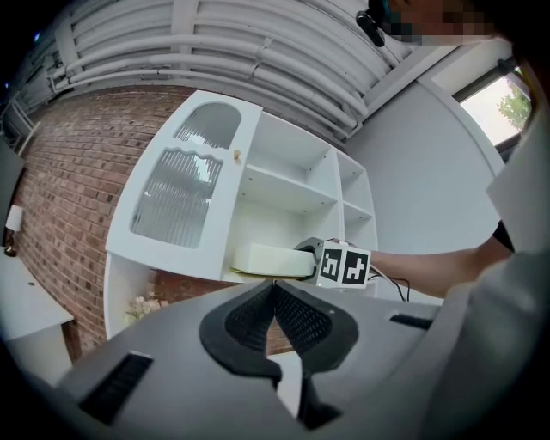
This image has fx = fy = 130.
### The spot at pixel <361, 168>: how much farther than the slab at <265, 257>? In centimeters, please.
Around 45.7cm, I think.

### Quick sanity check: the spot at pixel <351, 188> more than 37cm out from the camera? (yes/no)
yes

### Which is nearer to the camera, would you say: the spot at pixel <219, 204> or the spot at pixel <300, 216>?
The nearer one is the spot at pixel <219, 204>.

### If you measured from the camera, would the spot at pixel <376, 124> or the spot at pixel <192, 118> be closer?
The spot at pixel <192, 118> is nearer the lens.

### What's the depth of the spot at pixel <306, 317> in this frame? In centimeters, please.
I'd say 6.8cm.

